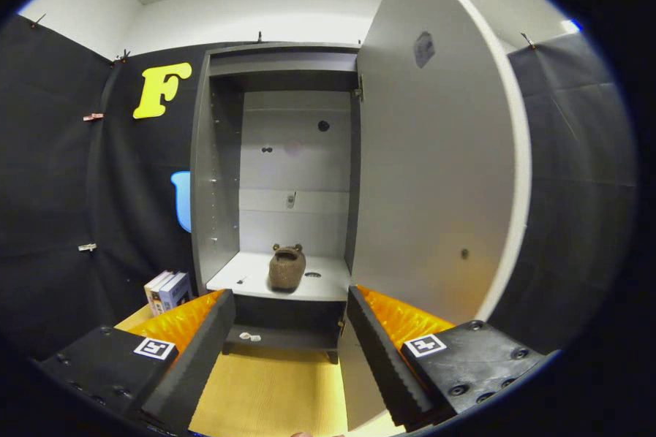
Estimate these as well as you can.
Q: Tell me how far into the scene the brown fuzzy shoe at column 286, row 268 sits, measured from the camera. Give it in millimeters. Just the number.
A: 501
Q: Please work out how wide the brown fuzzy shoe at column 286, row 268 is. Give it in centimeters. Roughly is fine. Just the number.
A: 8
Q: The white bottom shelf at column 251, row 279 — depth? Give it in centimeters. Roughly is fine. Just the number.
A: 55
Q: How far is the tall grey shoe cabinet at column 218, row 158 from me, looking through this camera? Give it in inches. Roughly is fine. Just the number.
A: 23
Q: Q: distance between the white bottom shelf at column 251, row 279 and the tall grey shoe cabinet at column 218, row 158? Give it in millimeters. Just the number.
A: 355
